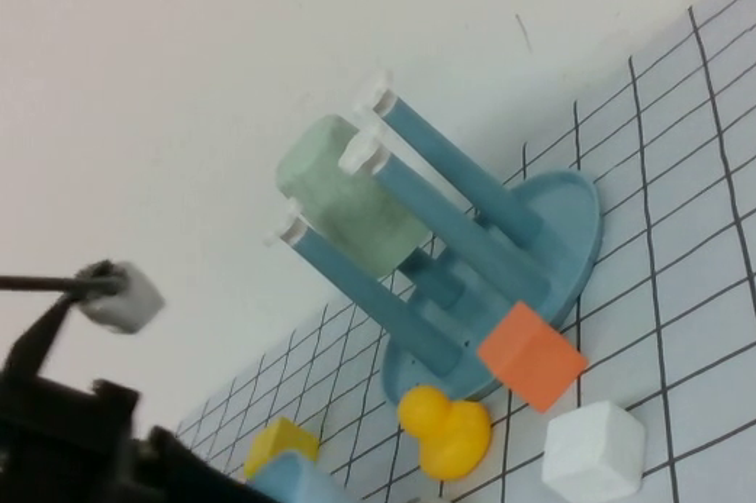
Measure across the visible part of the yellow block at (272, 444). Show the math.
Real size ≈ 4.2 cm
Endpoints: (249, 451), (312, 435)
Apparent size = √((312 - 249)² + (451 - 435)²) = 65 px
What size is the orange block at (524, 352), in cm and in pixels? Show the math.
Real size ≈ 4.2 cm
Endpoints: (497, 328), (566, 389)
Apparent size = √((566 - 497)² + (389 - 328)²) = 92 px
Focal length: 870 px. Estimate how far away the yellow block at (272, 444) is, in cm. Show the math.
Distance = focal length · real size / apparent size = 870 · 4.2 / 65 = 56.2 cm
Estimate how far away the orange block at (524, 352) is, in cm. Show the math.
Distance = focal length · real size / apparent size = 870 · 4.2 / 92 = 39.7 cm
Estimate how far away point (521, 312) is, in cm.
39.8
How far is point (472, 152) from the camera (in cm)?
59.2
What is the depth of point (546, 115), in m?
0.567
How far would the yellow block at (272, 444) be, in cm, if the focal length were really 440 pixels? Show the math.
Distance = focal length · real size / apparent size = 440 · 4.2 / 65 = 28.4 cm
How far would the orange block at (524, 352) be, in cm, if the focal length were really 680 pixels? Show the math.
Distance = focal length · real size / apparent size = 680 · 4.2 / 92 = 31.0 cm
